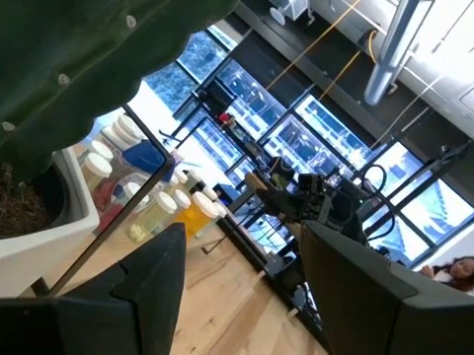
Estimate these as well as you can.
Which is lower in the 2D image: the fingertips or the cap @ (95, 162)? the fingertips
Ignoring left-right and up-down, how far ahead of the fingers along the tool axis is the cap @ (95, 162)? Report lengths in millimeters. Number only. 181
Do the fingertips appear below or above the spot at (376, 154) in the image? below
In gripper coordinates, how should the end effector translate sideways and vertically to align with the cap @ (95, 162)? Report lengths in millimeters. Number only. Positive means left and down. [118, 28]
